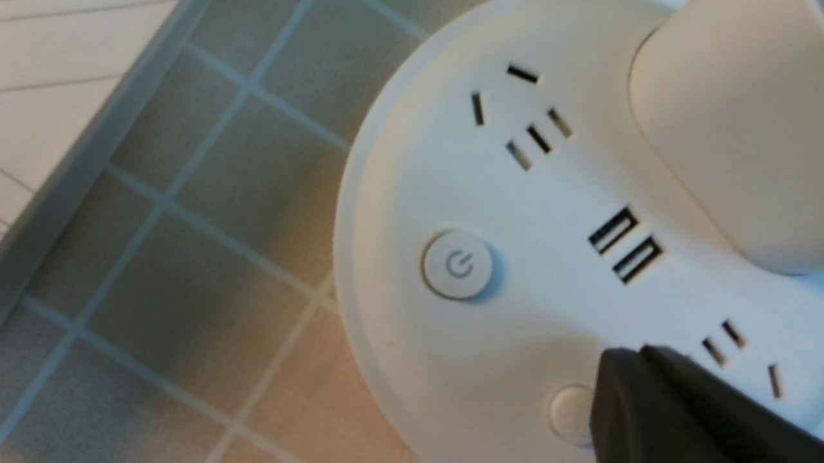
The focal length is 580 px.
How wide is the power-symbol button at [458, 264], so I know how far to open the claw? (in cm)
It's about 1.5 cm across.

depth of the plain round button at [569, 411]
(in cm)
Around 12.6 cm.

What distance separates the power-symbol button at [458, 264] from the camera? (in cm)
Somewhere near 12.6 cm.

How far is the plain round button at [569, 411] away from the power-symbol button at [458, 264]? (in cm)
About 4.0 cm, straight-line.

